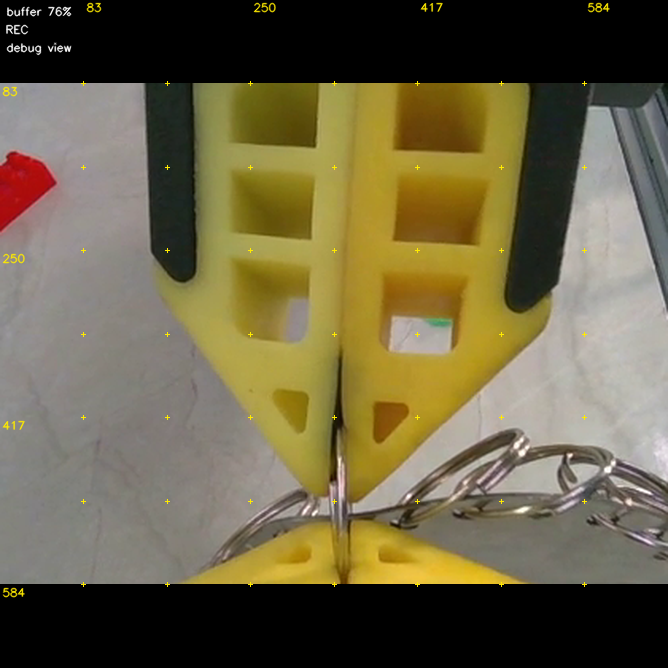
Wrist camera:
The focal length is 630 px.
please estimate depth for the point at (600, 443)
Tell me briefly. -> About 26.9 cm.
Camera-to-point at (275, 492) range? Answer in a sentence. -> I'd estimate 28.1 cm.
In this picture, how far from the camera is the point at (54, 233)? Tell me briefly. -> Somewhere near 41.6 cm.
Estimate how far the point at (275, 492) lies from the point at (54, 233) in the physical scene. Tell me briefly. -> About 25.0 cm, straight-line.
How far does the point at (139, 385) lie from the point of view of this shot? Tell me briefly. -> About 32.9 cm from the camera.
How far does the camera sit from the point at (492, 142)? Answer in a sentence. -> The depth is 7.0 cm.
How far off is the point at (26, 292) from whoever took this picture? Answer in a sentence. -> It's about 38.6 cm away.
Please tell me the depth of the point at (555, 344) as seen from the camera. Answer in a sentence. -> The point at (555, 344) sits about 30.2 cm away.
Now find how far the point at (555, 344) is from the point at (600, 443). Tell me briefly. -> Somewhere around 5.4 cm.
